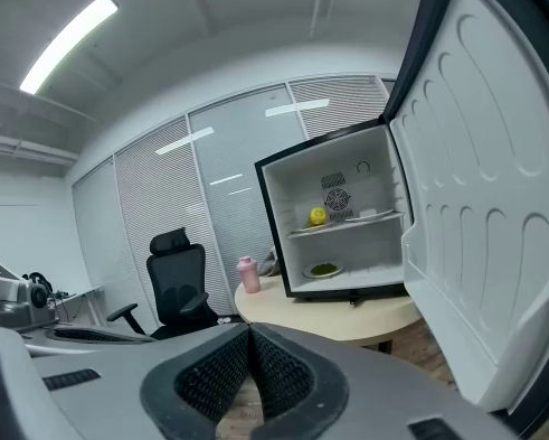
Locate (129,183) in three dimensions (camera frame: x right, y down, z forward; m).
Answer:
(-1.647, -0.483, 1.531)

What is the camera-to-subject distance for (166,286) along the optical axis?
3.339 feet

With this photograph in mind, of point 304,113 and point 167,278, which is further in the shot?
point 304,113

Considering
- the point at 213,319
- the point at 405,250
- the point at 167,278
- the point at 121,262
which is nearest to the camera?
the point at 405,250

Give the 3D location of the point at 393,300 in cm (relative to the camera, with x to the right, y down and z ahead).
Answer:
(33.7, 21.1, 39.8)

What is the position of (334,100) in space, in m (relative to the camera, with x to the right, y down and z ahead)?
(0.639, -1.227, 1.566)

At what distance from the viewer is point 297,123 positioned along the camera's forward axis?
156.9 cm

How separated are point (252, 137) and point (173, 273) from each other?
1389mm

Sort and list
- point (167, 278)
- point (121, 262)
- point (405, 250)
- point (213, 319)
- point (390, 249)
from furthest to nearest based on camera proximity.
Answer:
1. point (121, 262)
2. point (167, 278)
3. point (213, 319)
4. point (390, 249)
5. point (405, 250)

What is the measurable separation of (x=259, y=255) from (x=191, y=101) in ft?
5.94

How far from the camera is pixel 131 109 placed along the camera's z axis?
1533mm

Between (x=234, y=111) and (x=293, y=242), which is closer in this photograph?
(x=293, y=242)

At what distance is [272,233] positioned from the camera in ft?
1.75

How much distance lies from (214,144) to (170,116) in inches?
26.72

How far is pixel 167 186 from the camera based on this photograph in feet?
5.04

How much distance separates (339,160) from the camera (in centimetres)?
61.5

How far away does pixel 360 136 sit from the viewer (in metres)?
0.43

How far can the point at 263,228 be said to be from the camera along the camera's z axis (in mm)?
1535

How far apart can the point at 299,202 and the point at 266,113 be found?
1322mm

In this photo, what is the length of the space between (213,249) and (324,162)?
1284 millimetres

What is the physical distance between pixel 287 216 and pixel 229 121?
1447mm

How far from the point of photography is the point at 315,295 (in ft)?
1.62

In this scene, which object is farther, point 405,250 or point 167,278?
point 167,278
